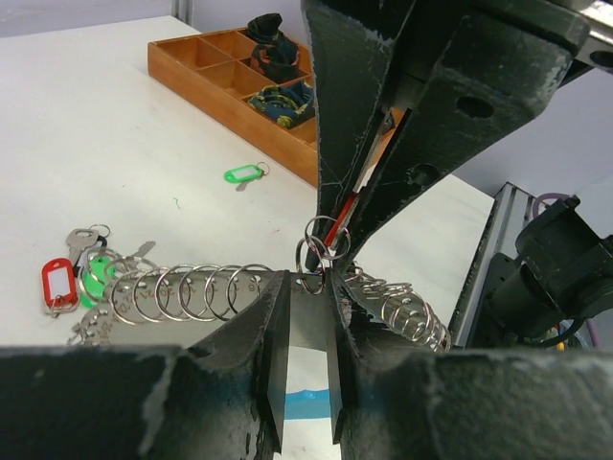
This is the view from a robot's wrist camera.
* **the green tag located at <247, 172> distance from fingertips:** 33.5 centimetres
* **fingertip advance needed to reach the red-tagged key located at <58, 280>:** 8.1 centimetres
